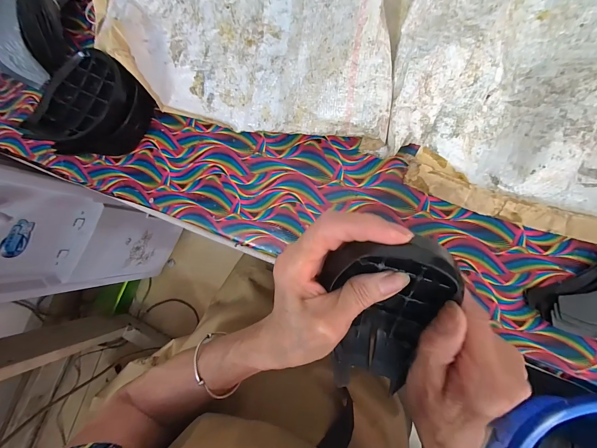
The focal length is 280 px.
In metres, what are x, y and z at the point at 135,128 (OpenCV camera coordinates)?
(-0.209, -0.123, 0.352)

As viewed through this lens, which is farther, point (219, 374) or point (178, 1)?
point (178, 1)

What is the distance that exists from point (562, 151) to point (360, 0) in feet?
0.820

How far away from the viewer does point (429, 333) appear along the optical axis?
0.598ft

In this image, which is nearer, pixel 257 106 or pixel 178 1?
pixel 257 106

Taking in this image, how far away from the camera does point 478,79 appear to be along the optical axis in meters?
0.285

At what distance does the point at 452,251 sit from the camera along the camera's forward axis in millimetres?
295

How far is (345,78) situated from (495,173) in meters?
0.187

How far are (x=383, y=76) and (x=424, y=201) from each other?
0.451 ft

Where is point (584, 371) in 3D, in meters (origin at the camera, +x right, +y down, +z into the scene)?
(0.279, 0.144, 0.271)

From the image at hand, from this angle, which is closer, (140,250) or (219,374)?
(219,374)

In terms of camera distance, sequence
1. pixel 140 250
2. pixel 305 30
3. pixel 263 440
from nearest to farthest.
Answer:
1. pixel 263 440
2. pixel 305 30
3. pixel 140 250

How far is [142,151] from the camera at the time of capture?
363 mm

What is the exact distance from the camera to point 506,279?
11.30 inches

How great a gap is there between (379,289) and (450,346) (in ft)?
0.185

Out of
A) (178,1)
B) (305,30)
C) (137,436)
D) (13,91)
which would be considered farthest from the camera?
(13,91)

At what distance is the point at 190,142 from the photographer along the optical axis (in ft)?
1.163

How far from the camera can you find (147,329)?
106.3cm

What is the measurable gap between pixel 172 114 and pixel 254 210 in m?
0.170

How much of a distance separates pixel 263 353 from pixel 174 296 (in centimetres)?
105.2

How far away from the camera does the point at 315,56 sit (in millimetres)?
297

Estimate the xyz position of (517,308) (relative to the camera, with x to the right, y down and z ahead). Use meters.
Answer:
(0.223, 0.085, 0.282)

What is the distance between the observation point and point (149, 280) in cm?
110.4
